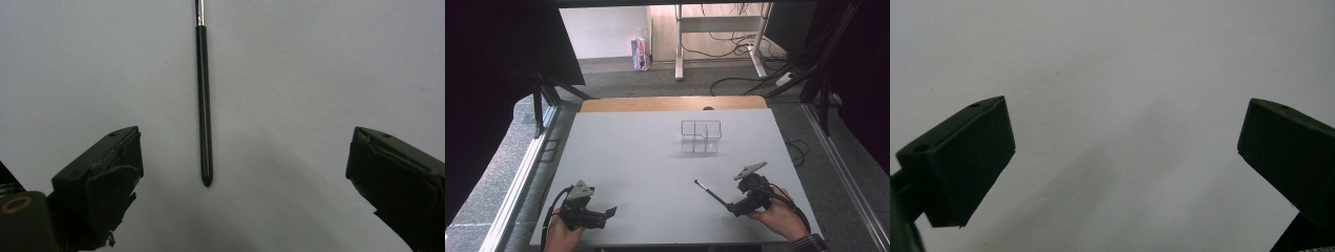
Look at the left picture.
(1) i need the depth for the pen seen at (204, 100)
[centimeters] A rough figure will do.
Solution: Roughly 15 centimeters
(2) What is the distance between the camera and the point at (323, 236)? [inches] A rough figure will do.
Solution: Roughly 5 inches
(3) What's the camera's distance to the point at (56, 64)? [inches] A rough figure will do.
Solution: Roughly 6 inches
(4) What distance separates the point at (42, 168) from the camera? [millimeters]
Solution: Roughly 147 millimeters
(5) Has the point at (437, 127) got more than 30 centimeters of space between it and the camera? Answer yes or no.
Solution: No
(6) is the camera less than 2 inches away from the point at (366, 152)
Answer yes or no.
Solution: No
